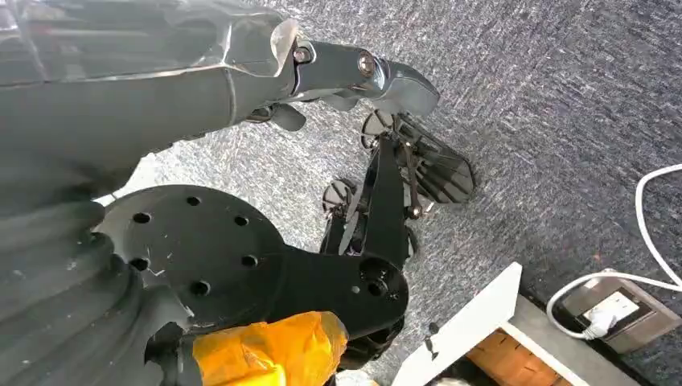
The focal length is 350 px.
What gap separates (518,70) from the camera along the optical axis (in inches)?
20.87

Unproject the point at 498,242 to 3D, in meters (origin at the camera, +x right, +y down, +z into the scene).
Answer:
(0.276, 0.087, 0.626)

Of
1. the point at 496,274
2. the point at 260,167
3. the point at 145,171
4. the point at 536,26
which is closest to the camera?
the point at 536,26

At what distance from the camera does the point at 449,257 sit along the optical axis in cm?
68.8

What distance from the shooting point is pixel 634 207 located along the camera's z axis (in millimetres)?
503

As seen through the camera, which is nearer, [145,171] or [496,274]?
[496,274]

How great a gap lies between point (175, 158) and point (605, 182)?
3.622 feet

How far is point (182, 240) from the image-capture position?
0.639 ft

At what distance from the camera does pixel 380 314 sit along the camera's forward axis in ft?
0.928

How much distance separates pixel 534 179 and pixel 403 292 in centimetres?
37.7

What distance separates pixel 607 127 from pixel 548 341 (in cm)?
33.6

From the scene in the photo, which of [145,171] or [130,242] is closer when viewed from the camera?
[130,242]

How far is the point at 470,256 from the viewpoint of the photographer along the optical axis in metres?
0.663

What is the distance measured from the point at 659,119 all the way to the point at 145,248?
0.613 m

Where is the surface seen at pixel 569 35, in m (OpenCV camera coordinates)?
(0.317, -0.227, 0.485)

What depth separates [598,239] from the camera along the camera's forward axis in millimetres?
539

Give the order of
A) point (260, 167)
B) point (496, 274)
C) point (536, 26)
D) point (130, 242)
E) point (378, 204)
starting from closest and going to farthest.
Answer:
point (130, 242) → point (378, 204) → point (536, 26) → point (496, 274) → point (260, 167)

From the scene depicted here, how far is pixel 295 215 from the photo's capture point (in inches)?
34.92

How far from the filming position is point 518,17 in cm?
51.1

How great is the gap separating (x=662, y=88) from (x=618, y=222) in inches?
7.66

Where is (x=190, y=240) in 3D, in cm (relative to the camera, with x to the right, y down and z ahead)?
(-9.0, 2.6, 19.7)

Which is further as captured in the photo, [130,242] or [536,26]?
[536,26]

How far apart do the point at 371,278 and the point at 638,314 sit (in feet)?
1.644
